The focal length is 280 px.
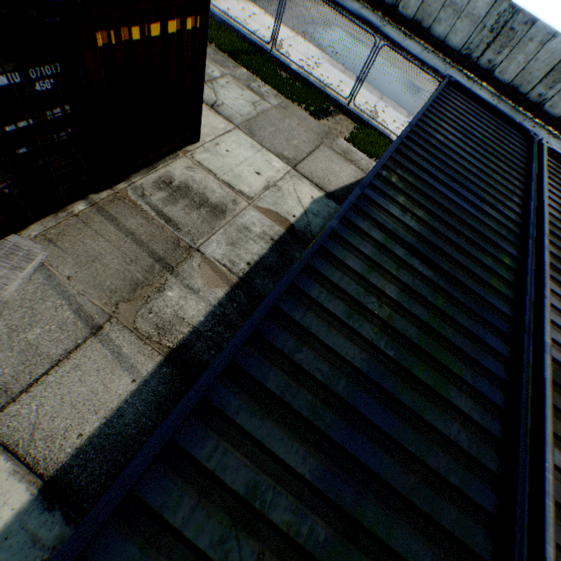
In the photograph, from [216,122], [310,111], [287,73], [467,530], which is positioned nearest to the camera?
[467,530]

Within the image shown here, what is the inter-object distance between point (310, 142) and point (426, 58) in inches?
580

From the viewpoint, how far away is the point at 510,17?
626 inches

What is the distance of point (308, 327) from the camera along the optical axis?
2.39 m

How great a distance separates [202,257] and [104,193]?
7.85ft

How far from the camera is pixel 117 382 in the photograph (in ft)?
13.9

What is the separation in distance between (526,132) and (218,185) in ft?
24.2

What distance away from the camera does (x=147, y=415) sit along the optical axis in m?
4.17

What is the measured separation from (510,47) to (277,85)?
16.6 m

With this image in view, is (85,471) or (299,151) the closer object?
(85,471)

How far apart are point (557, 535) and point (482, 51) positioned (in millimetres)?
24374

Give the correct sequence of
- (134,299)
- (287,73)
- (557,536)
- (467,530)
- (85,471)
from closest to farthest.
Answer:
(467,530) < (557,536) < (85,471) < (134,299) < (287,73)

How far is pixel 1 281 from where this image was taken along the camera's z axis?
441cm

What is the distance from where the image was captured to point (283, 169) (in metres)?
7.88

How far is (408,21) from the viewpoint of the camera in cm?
1817

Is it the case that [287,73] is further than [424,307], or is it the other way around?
[287,73]

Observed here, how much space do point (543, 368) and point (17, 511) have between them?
6.12 m

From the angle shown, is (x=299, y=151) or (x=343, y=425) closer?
(x=343, y=425)

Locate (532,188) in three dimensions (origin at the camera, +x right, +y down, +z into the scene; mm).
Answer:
(4513, -1656, 5023)

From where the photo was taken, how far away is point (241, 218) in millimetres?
6543

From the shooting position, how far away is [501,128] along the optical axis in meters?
6.40

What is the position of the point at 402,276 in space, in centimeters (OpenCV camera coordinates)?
(133, -4, 305)

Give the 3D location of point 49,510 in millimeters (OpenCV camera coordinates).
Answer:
(-2805, 2794, 3406)
